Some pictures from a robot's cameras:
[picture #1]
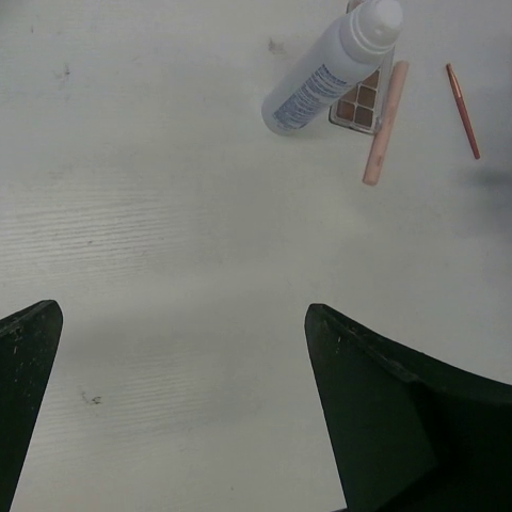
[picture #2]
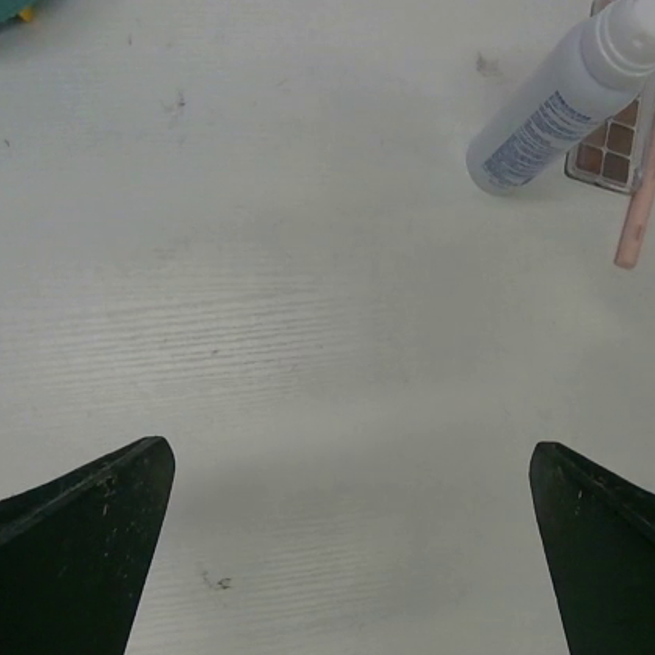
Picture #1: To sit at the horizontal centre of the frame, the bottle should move left.
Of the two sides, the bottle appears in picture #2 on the right.
